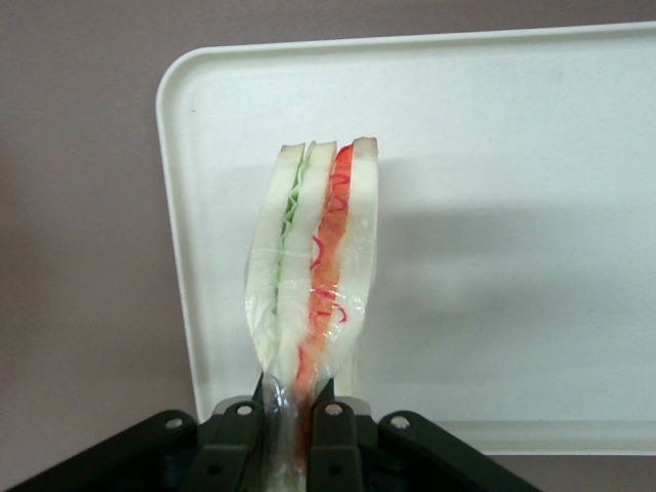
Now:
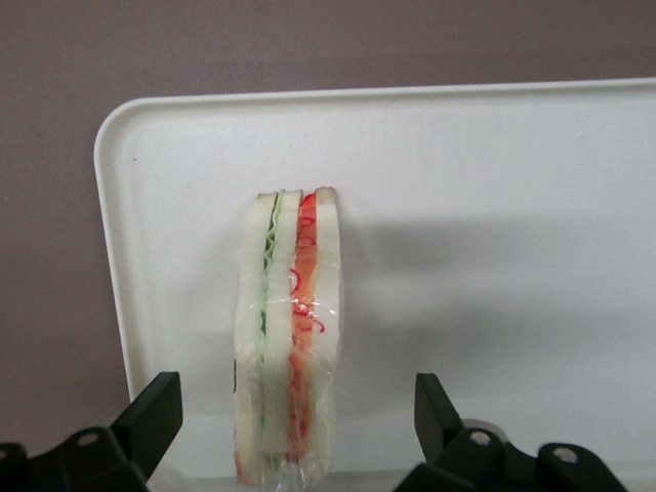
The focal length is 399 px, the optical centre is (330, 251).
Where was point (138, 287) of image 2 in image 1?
[196, 236]
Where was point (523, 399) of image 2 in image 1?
[570, 354]
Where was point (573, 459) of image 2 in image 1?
on the gripper
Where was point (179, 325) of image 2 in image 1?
[234, 273]
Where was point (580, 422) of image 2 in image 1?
[628, 380]
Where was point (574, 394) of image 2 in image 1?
[624, 351]
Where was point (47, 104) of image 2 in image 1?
[111, 56]
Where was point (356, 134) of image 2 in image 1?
[411, 84]
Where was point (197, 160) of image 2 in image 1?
[253, 111]
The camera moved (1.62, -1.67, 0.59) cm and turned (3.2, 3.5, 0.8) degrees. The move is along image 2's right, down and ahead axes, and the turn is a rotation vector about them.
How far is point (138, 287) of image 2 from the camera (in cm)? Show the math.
In image 1: (196, 236)
Lens distortion: small
Corrected for the turn = (196, 236) rotated by (-3.2, -3.5, -0.8) degrees = (168, 260)
Parallax in x = 168 - 138 = 30 px
Pixels from centre = 168 - 330 = -162 px
Depth = (focal length * move right - pixels from centre * move ahead) / parallax = (399 * 1.62 - (-162) * 0.59) / 30 = (646.38 - (-95.58)) / 30 = 741.96 / 30 = 24.7 cm
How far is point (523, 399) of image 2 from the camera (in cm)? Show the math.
In image 1: (570, 354)
Lens distortion: small
Corrected for the turn = (570, 354) rotated by (-3.2, -3.5, -0.8) degrees = (543, 371)
Parallax in y = 371 - 399 = -28 px
Pixels from centre = 371 - 251 = 120 px
Depth = (focal length * move down - pixels from centre * move ahead) / parallax = (399 * (-1.67) - 120 * 0.59) / (-28) = (-666.33 - 70.8) / (-28) = -737.13 / (-28) = 26.3 cm
